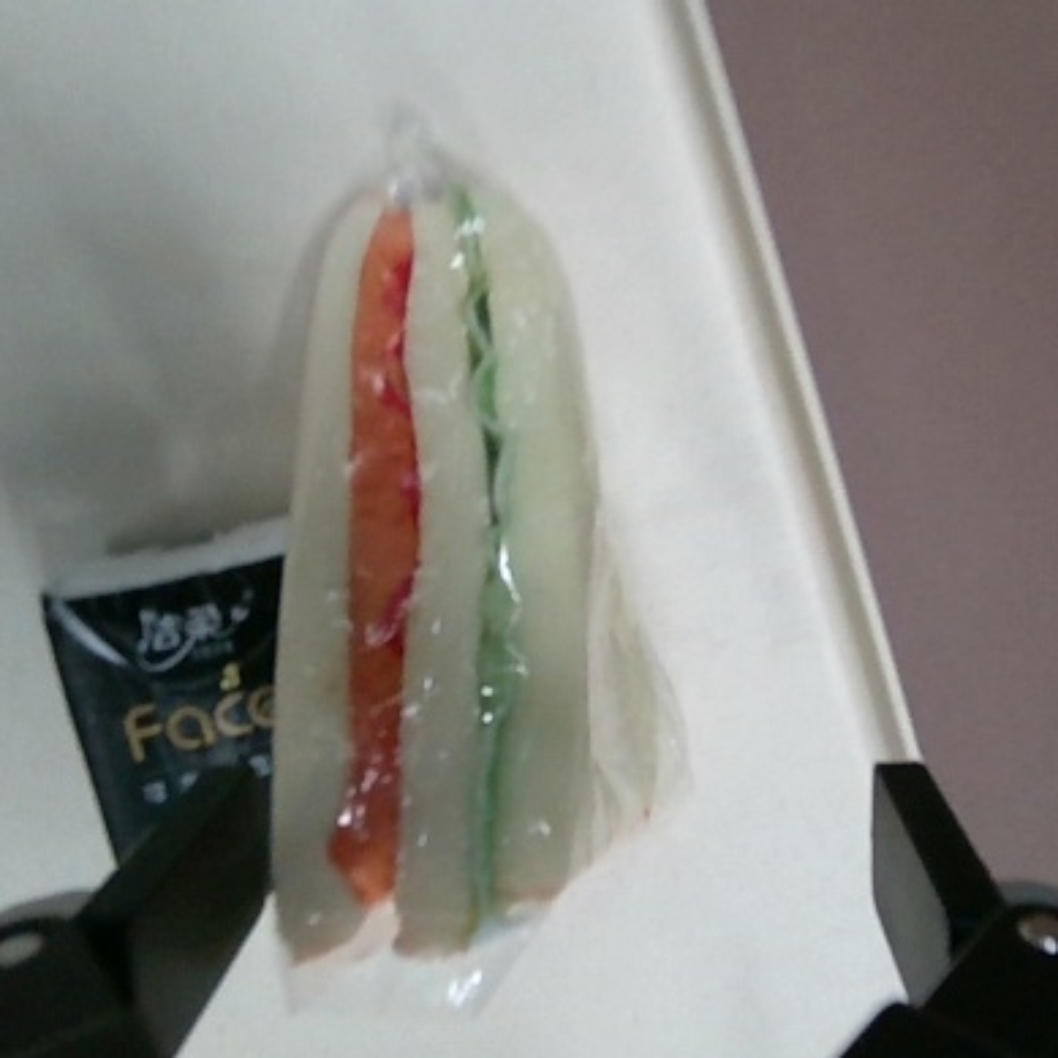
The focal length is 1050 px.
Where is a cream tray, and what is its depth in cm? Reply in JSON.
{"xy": [88, 88], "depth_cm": 22.2}
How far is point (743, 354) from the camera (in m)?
0.258
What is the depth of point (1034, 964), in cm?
9.1
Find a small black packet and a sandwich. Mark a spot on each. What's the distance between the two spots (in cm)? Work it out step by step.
Small black packet: at (167, 686), depth: about 20.8 cm
Sandwich: at (428, 577), depth: about 18.9 cm
Gap in the image plane: about 6.1 cm
Depth gap = 20.8 - 18.9 = 1.9 cm
Distance = sqrt(gap in the image plane^2 + depth gap^2) = sqrt(6.1^2 + 1.9^2) = 6.4 cm
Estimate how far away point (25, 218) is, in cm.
22.1
